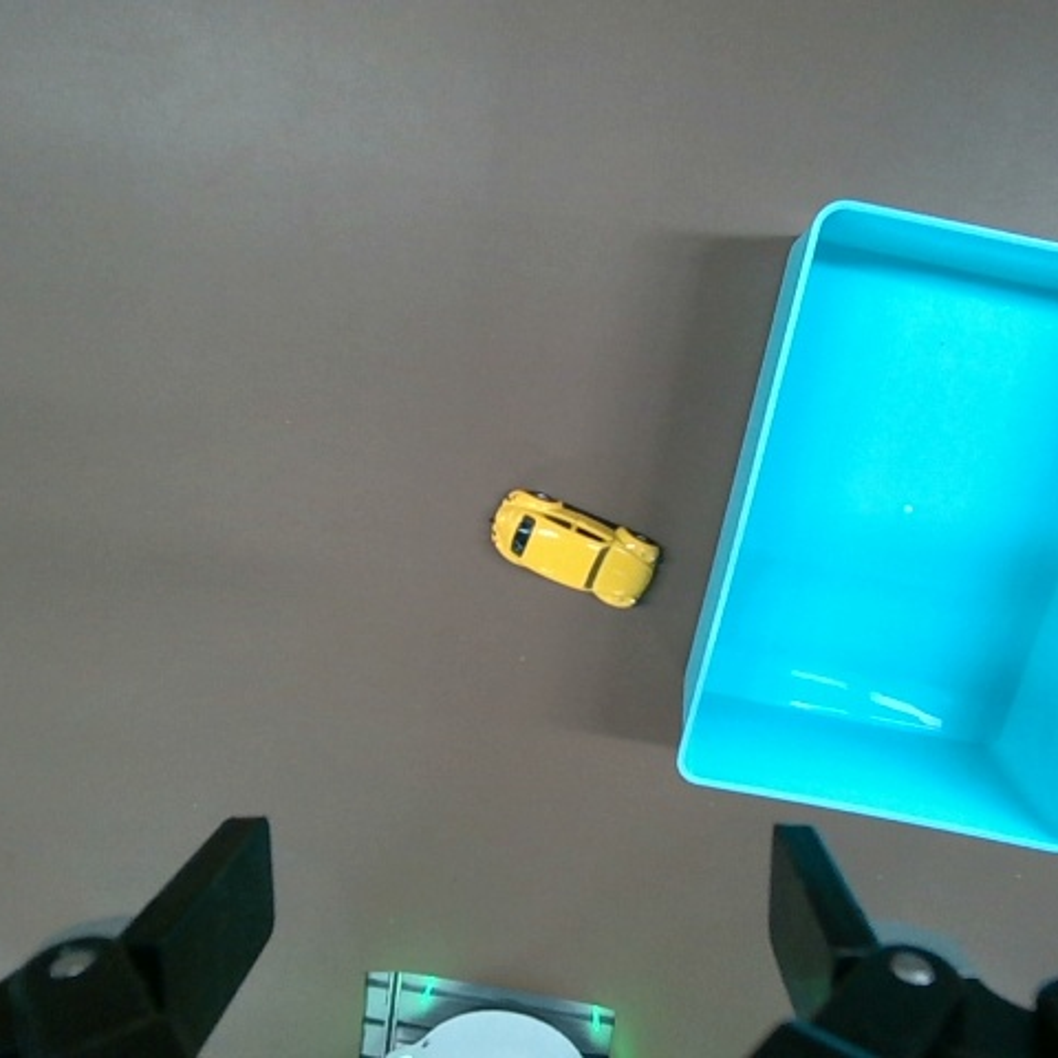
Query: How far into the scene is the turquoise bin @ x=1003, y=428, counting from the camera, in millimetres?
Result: The camera is 518 mm from the turquoise bin @ x=1003, y=428.
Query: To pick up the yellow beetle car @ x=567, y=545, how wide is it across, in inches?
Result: Just about 1.8 in.
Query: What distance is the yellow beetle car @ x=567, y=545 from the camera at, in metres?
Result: 0.524 m.
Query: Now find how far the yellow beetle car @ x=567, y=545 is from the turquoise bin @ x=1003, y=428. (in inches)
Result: approx 10.9 in
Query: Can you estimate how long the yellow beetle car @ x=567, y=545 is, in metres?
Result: It comes to about 0.103 m.
